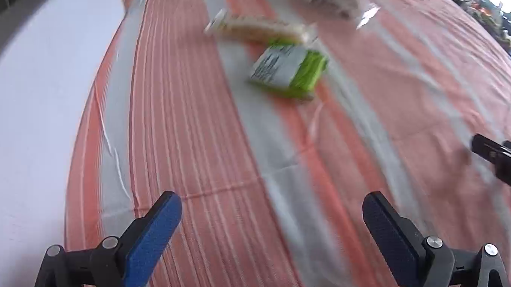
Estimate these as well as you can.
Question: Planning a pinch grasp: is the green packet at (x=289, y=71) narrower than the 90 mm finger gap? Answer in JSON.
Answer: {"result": true}

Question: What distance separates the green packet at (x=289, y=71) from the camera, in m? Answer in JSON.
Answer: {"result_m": 0.18}

